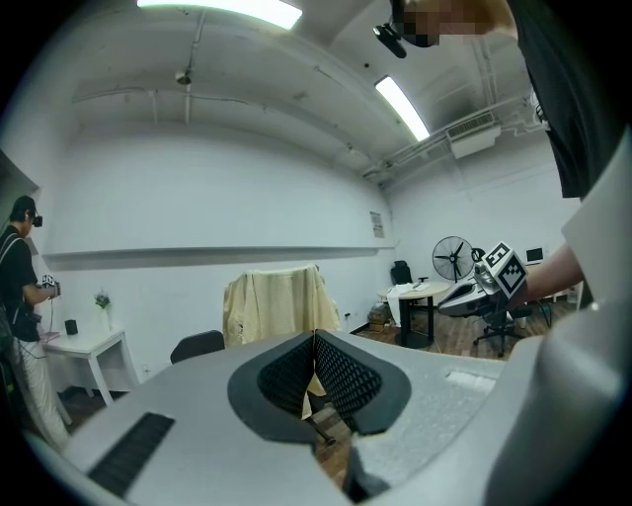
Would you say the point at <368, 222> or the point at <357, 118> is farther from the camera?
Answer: point at <368, 222>
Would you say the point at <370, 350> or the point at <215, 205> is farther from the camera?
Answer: point at <215, 205>
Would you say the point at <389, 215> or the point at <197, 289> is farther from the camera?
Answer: point at <389, 215>
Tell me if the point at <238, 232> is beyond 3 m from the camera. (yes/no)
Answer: No.
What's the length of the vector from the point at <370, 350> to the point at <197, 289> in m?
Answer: 1.64
